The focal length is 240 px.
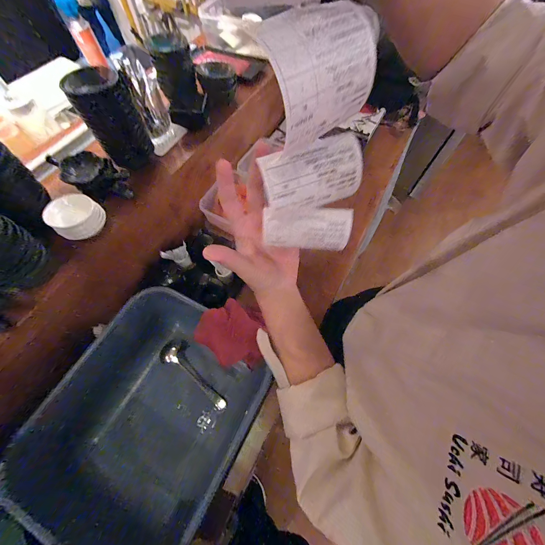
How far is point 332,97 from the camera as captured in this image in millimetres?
134

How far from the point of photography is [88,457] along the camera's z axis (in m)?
0.424

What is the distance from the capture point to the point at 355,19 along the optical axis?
13.0cm

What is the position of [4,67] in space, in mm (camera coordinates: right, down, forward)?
(-1141, -872, 1023)

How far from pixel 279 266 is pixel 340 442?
19.6 centimetres

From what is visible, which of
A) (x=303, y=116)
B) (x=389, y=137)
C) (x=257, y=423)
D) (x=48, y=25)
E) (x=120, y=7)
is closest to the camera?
(x=303, y=116)

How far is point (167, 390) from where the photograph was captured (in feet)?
1.790

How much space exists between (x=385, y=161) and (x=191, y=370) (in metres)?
0.535

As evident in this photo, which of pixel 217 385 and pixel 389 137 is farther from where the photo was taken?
pixel 217 385

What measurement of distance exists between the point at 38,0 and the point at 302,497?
1802 millimetres

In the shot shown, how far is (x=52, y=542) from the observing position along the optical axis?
0.324m

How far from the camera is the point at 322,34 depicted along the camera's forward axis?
12.0cm

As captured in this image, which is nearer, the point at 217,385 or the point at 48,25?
the point at 217,385

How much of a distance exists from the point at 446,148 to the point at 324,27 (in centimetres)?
25.3

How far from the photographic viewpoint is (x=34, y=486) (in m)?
0.365

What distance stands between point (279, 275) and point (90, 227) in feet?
1.164

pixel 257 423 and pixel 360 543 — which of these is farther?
pixel 257 423

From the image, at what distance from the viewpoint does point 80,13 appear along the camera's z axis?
80.1 cm

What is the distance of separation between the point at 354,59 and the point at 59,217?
0.456 metres

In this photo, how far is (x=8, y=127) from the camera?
514 millimetres

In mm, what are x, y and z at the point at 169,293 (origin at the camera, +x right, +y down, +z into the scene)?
(-206, 41, 477)

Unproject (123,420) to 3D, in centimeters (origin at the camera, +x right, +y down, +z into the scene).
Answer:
(-29.6, 29.4, 47.6)

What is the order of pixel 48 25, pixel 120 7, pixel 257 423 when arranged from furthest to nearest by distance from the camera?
pixel 120 7 → pixel 48 25 → pixel 257 423
